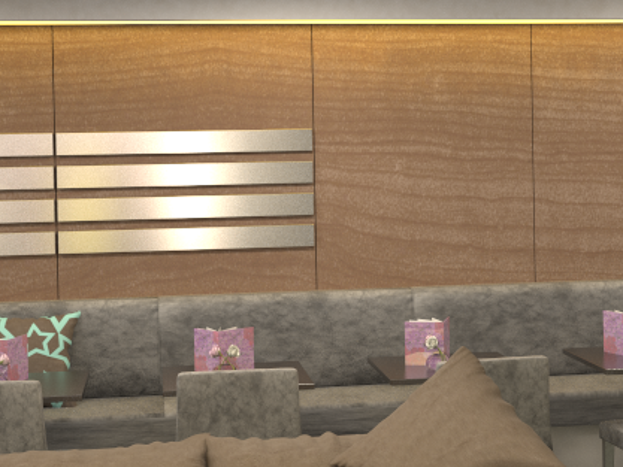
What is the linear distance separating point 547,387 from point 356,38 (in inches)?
77.8

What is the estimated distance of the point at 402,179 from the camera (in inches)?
223

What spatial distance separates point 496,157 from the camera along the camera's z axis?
5718 millimetres

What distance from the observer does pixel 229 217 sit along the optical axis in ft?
18.3

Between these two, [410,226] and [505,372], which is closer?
[505,372]

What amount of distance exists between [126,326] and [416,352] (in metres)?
1.27

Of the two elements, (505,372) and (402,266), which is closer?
(505,372)

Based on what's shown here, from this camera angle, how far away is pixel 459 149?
5698 mm

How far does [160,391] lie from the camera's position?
5433mm

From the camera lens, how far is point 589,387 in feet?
17.5

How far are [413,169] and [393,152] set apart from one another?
11 centimetres

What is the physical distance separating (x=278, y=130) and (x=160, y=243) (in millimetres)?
684

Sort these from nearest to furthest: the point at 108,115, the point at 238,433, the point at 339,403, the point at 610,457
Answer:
the point at 238,433 < the point at 610,457 < the point at 339,403 < the point at 108,115

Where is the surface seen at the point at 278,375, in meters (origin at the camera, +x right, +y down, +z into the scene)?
(-0.10, 0.44, 4.15)

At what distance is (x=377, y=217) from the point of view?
223 inches

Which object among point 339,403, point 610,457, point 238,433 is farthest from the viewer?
point 339,403

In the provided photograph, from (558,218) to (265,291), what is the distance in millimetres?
1322

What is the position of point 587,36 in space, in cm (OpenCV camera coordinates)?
(122, -87, 573)

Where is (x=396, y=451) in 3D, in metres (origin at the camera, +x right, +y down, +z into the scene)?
(0.22, 0.56, 3.41)

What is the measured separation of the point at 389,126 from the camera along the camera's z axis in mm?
5655

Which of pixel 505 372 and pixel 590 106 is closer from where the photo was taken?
pixel 505 372

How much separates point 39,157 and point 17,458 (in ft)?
7.23

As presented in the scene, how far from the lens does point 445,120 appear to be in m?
5.68
